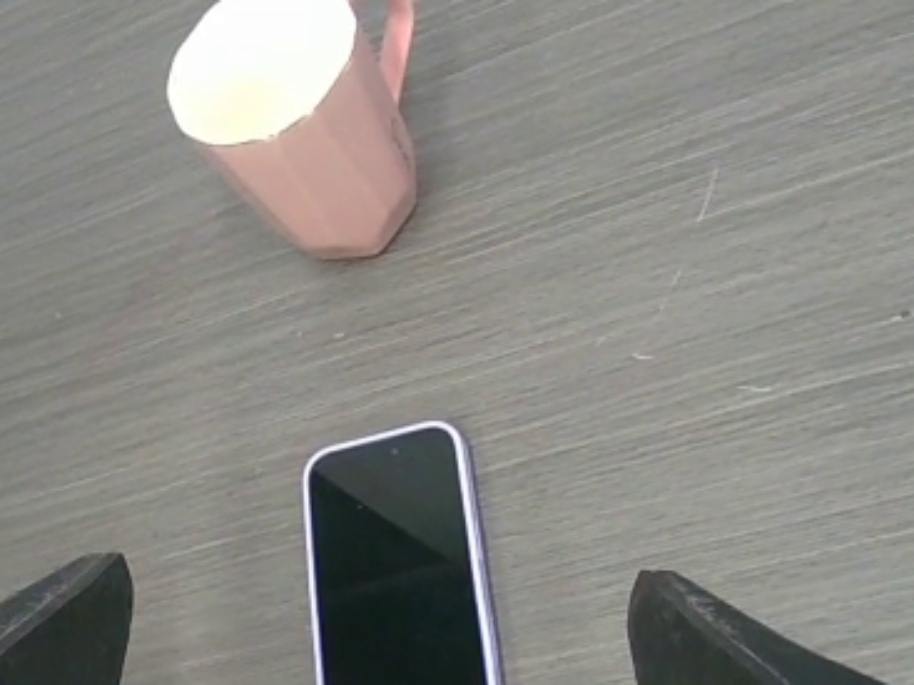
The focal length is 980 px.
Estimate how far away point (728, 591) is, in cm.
36.9
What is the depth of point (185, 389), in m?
0.49
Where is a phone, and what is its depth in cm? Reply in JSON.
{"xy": [402, 611], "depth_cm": 39.9}
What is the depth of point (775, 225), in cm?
41.0
